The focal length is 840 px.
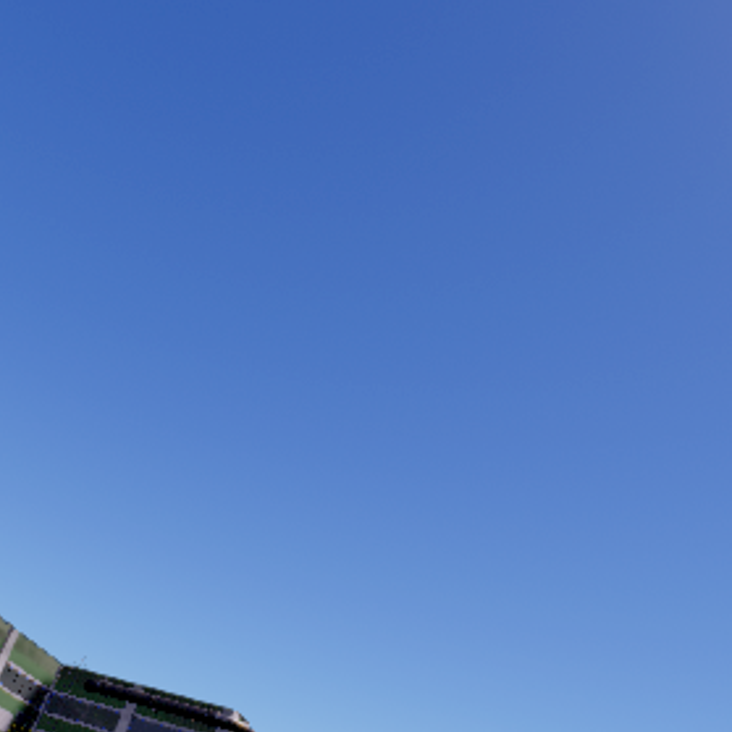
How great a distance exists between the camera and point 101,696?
199ft

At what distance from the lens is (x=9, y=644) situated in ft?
185

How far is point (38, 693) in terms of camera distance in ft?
198

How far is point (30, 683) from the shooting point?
59.4m

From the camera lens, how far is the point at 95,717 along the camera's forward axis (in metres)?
59.8
